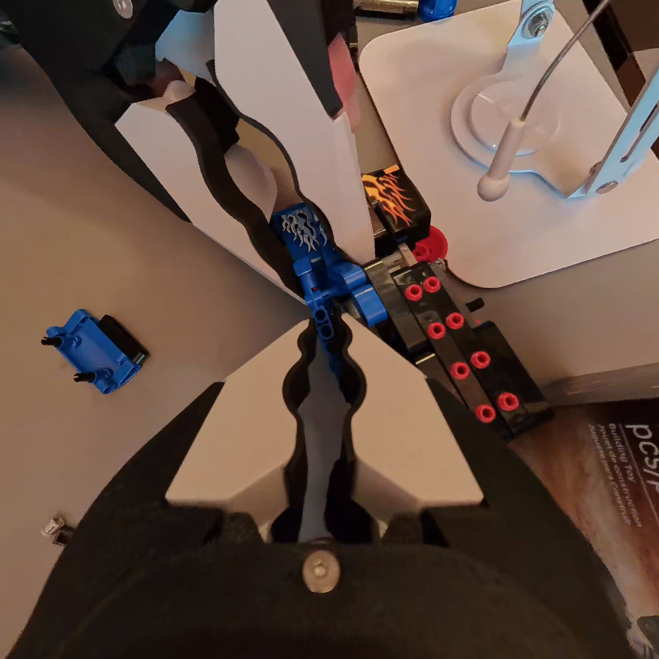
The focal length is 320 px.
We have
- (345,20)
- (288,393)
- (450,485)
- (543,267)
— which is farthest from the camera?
(543,267)

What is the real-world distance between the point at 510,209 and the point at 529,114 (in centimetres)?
7.1

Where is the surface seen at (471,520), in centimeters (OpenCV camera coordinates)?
(2.6, 3.6, 5.8)

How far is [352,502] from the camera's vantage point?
0.177m

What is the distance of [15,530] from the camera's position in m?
0.174

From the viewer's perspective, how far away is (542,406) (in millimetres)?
111

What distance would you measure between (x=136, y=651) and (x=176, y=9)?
163 mm

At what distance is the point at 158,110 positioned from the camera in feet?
0.387

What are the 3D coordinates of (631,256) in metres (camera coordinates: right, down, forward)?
(0.199, -0.046, 0.219)

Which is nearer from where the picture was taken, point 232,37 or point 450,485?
point 450,485

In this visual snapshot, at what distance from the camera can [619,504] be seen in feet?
0.339

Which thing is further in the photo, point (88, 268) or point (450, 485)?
point (88, 268)

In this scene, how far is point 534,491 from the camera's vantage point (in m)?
0.064

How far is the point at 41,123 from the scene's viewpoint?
0.258 m

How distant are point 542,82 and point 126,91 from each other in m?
0.160

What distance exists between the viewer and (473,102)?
24.3 centimetres

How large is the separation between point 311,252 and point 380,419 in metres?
0.097

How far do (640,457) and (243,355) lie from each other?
184 mm

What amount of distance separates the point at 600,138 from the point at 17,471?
44.0 cm

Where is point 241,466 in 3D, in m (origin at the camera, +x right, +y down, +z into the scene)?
(-0.019, 0.030, 0.067)

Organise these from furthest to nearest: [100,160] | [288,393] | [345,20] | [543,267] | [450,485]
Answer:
1. [100,160]
2. [543,267]
3. [345,20]
4. [288,393]
5. [450,485]

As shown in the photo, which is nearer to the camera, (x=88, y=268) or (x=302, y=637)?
(x=302, y=637)

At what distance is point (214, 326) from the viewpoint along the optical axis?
0.686ft
